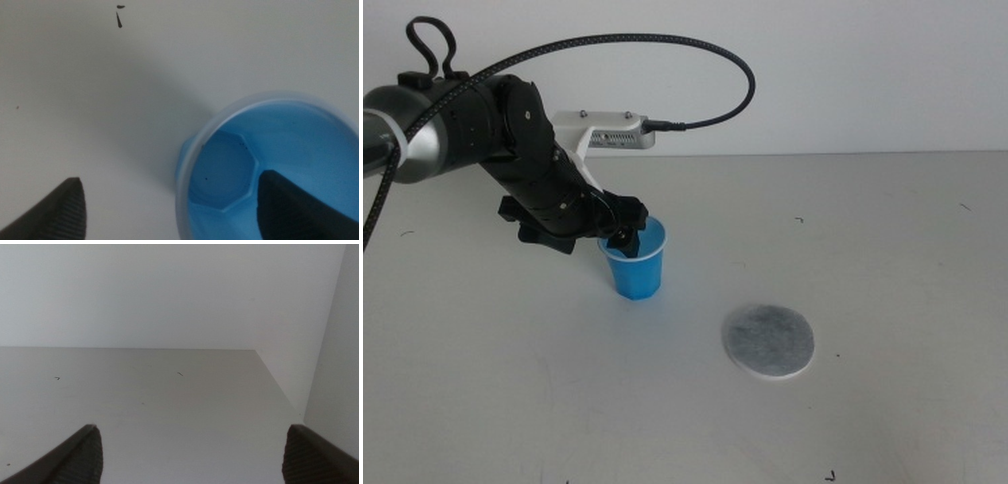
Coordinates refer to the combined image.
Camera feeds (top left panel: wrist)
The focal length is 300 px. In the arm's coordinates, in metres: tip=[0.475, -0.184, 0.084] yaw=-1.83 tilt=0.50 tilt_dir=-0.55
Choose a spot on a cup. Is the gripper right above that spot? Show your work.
Cup: pixel (216, 166)
Spot straight below the gripper: (158, 180)
Gap right in the picture ≈ 0.035 m
Gap up in the picture ≈ 0.006 m
Picture right, in the arm's axes = (cos(yaw), sin(yaw)) = (cos(-1.83), sin(-1.83)) = (-0.256, -0.967)
Picture up, in the arm's axes = (-sin(yaw), cos(yaw)) = (0.967, -0.256)
Move = gap right * picture right + gap up * picture up = 0.035 * (-0.256, -0.967) + 0.006 * (0.967, -0.256) = (-0.003, -0.035) m
Target = tip + move = (0.475, -0.184) + (-0.003, -0.035) = (0.472, -0.219) m
Length of the move = sqrt((-0.003)^2 + (-0.035)^2) = 0.035 m
Lined up (within 0.02 m)? 0.035 >= 0.02, so no
